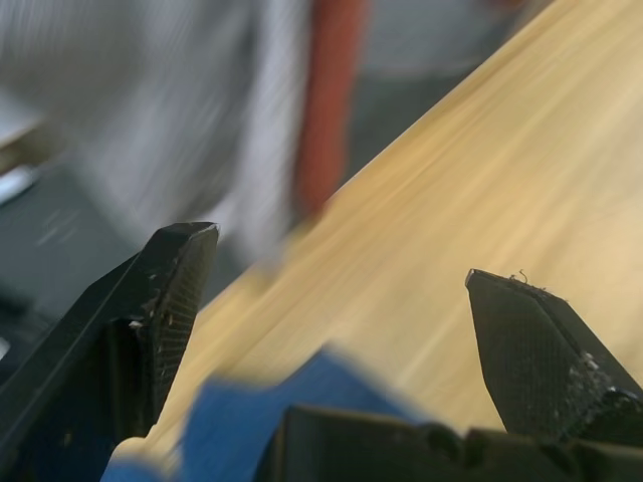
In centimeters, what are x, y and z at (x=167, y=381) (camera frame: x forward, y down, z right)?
(7.3, 2.6, -2.8)

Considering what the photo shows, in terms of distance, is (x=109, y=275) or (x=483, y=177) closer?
(x=109, y=275)

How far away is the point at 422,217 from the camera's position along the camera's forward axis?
0.31 meters

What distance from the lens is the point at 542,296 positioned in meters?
0.08

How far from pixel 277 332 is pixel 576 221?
0.25 metres

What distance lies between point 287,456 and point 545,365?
0.05 meters

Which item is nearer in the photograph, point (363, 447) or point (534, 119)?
point (363, 447)

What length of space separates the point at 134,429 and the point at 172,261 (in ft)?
0.10

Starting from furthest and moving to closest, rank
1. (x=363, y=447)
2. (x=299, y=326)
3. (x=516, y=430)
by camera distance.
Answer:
(x=299, y=326), (x=516, y=430), (x=363, y=447)

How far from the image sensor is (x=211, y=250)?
9.7 centimetres

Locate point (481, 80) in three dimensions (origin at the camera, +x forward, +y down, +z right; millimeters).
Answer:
(376, -153, 157)

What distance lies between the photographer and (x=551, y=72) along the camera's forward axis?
380 mm

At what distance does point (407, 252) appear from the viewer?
0.30m

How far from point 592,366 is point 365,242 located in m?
0.24

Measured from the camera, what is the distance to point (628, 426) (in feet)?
0.20

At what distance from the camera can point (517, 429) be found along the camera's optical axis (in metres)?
0.08

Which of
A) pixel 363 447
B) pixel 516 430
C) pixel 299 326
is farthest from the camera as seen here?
pixel 299 326

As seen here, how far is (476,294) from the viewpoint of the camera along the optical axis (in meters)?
0.10

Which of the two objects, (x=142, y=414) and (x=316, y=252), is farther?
(x=316, y=252)

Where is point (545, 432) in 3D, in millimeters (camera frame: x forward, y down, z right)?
(69, 34, 40)

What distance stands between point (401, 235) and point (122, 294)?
25.8 centimetres

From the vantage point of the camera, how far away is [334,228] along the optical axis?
0.31 metres
